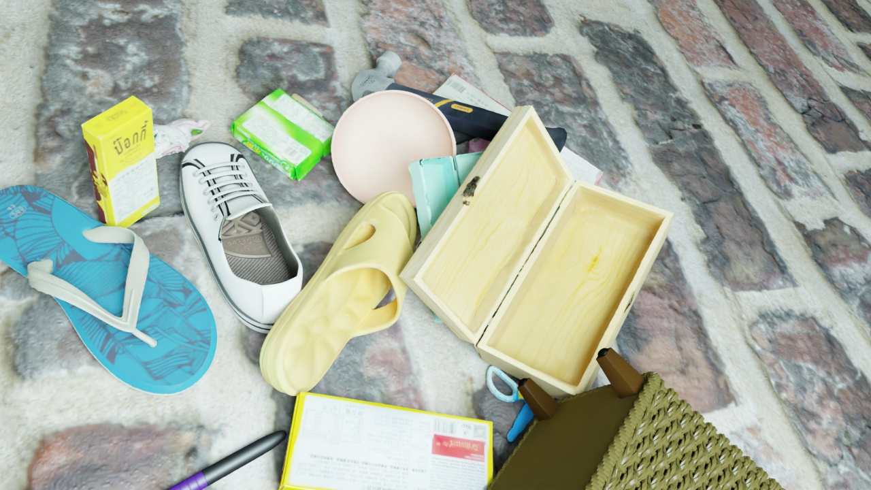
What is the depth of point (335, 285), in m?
0.620
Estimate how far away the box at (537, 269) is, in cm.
70.3
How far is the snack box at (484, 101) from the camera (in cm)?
92.4
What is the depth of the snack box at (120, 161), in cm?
63.3
